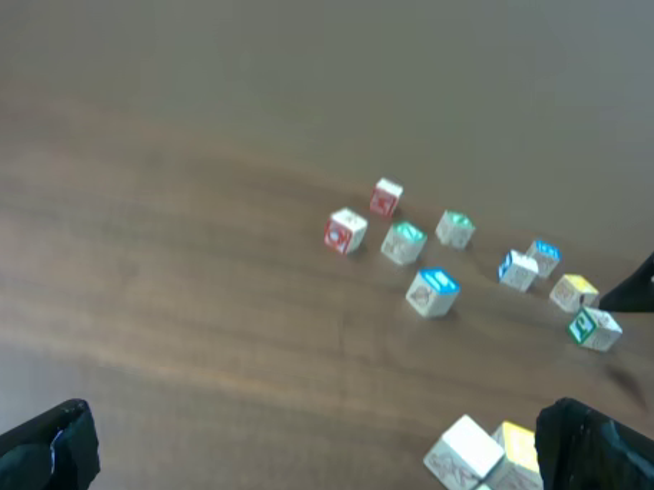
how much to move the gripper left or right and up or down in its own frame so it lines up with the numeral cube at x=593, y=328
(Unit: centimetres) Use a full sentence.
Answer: The sideways and vertical offset from the gripper's axis to the numeral cube at x=593, y=328 is 25.7cm to the right and 18.4cm down.
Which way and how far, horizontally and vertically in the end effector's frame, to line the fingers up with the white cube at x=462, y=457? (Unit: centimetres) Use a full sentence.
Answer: The alignment correction needed for the white cube at x=462, y=457 in gripper coordinates is 7.8cm to the right and 14.5cm down.
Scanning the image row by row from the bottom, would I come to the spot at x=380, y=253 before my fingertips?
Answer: No.
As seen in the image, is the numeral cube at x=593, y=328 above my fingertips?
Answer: Yes.
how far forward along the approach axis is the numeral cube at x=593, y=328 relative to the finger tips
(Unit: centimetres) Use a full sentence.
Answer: The gripper's remaining advance to be level with the numeral cube at x=593, y=328 is 30.1cm.
